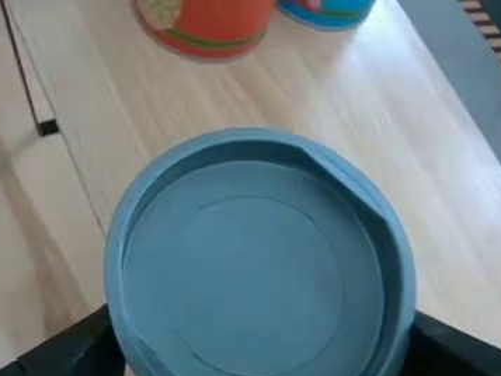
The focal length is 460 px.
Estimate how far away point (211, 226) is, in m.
0.101
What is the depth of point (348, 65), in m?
0.230
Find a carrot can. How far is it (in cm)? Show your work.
Position in the image: (211, 28)
Edges: (148, 30), (265, 30)
Apparent span = 265 − 148 = 117 px
True span ≈ 5.4 cm
Distance from the camera = focal length × true span / apparent span = 460 × 5.4 / 117 = 21.2 cm
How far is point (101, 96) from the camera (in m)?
0.193
